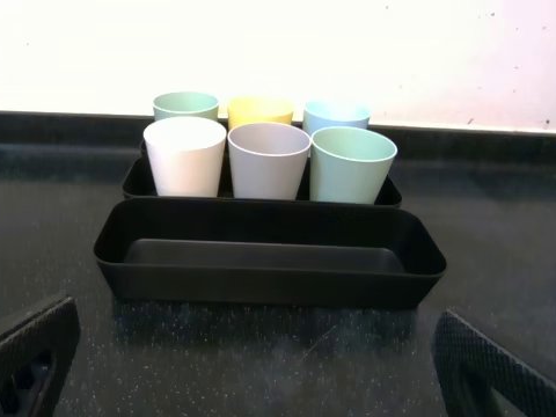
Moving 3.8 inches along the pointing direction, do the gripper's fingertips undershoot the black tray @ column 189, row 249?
yes
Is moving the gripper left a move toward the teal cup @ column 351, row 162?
no
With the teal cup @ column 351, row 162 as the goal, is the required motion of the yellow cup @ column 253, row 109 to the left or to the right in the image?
right
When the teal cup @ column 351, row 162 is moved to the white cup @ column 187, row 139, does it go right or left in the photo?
left
